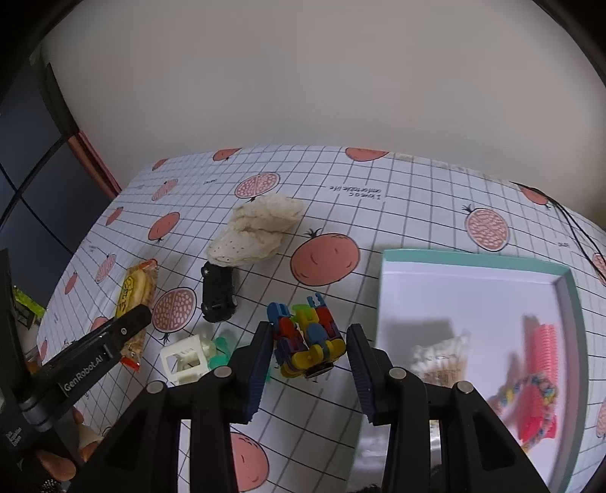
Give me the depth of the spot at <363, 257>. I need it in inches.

8.8

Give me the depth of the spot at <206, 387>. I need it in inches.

2.6

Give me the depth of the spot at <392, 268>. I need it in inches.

7.8

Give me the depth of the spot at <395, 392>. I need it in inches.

2.8

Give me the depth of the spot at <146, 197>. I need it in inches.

17.0

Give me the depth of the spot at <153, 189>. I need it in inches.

17.6

